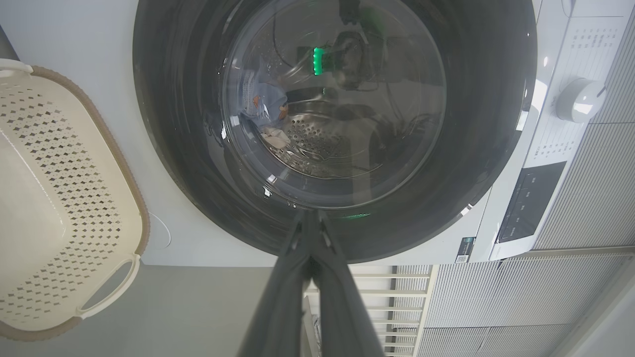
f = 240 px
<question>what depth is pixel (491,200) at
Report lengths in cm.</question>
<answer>The camera is 35.1 centimetres from pixel (491,200).</answer>
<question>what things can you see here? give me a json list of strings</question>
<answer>["washing machine", "round glass door", "control knob", "dark display panel", "cream plastic basket", "white rack", "gripper"]</answer>
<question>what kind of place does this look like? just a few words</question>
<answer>a laundry area</answer>
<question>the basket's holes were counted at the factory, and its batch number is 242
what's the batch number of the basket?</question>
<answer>the basket's batch number is 242.</answer>
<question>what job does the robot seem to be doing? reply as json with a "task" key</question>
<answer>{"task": "doing laundry with a washing machine"}</answer>
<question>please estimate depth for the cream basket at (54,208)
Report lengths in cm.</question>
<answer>Somewhere near 36.5 centimetres.</answer>
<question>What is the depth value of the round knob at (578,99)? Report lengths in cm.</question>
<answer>Approximately 27.0 centimetres.</answer>
